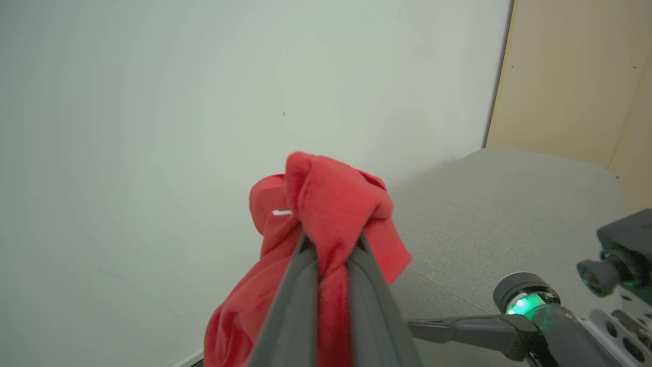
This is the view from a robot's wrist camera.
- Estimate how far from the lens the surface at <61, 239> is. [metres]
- 0.369 meters.
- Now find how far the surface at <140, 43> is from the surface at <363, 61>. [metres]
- 0.527 meters.
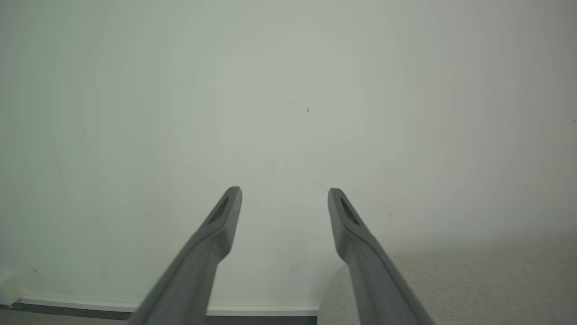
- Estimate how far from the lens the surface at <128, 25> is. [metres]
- 0.418 meters.
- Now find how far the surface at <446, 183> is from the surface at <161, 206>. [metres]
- 0.659 meters.
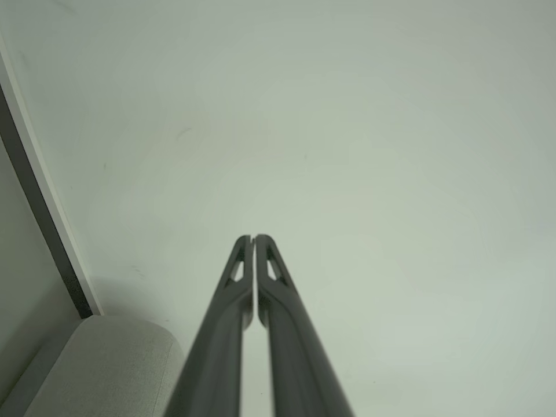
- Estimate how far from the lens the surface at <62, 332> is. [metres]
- 0.579 meters.
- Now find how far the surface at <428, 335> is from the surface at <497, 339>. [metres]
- 0.203 meters.
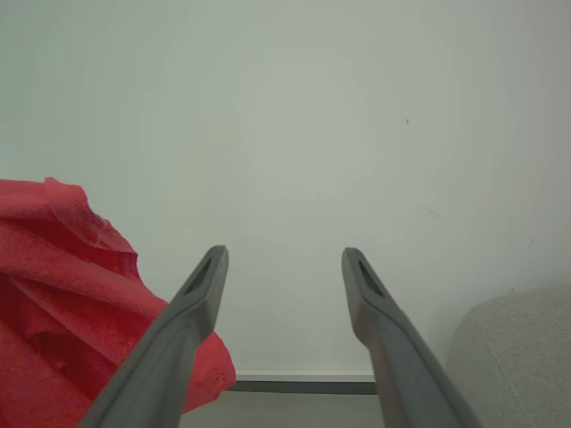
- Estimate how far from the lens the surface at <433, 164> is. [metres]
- 0.492 meters.
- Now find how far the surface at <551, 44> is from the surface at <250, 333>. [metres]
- 0.767 meters.
